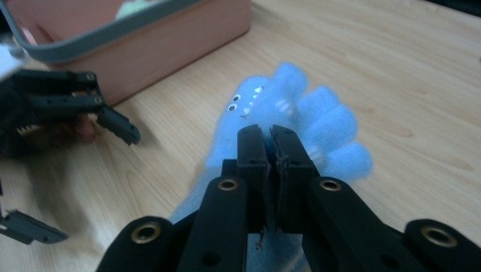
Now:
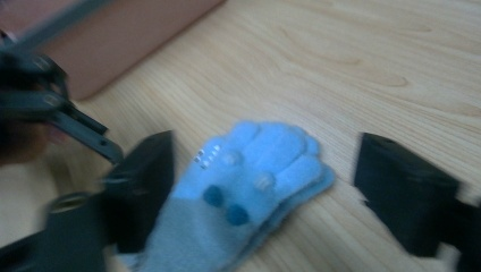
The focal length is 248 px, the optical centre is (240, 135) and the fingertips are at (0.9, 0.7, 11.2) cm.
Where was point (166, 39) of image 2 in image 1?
[189, 61]
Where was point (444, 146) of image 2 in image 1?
[444, 191]
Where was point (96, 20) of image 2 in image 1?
[138, 36]
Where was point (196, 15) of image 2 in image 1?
[221, 41]
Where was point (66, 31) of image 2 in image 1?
[108, 43]
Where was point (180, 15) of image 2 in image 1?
[208, 40]
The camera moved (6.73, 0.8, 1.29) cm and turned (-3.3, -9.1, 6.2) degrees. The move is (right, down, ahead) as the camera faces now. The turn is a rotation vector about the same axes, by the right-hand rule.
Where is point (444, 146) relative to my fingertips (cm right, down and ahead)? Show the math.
In image 1: (444, 191)
Lens distortion: small
Corrected for the turn = (444, 191) rotated by (3.3, 9.1, -6.2) degrees = (523, 156)
Parallax in x = 523 - 444 = 79 px
Pixels from centre = 523 - 240 = 283 px
Depth = (focal length * move right - pixels from centre * move ahead) / parallax = (248 * 6.73 - 283 * 1.29) / 79 = (1669.04 - 365.07) / 79 = 1303.97 / 79 = 16.5 cm
Right of the camera ≈ 13.8 cm
Down from the camera ≈ 0.7 cm
Offset = (right, down, depth) - fingertips = (13.8, 0.7, 16.5) - (0.9, 0.7, 11.2) = (12.9, 0.0, 5.3) cm
Would the fingertips close on that exact spot? no
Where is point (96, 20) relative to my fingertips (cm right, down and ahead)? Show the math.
In image 1: (138, 36)
Lens distortion: small
Corrected for the turn = (138, 36) rotated by (3.3, 9.1, -6.2) degrees = (169, 34)
Parallax in x = 169 - 96 = 73 px
Pixels from centre = 169 - 240 = -71 px
Depth = (focal length * move right - pixels from centre * move ahead) / parallax = (248 * 6.73 - (-71) * 1.29) / 73 = (1669.04 - (-91.59)) / 73 = 1760.63 / 73 = 24.1 cm
Right of the camera ≈ -14.1 cm
Down from the camera ≈ -11.3 cm
Offset = (right, down, depth) - fingertips = (-14.1, -11.3, 24.1) - (0.9, 0.7, 11.2) = (-15.0, -12.0, 12.9) cm
Would the fingertips close on that exact spot? no
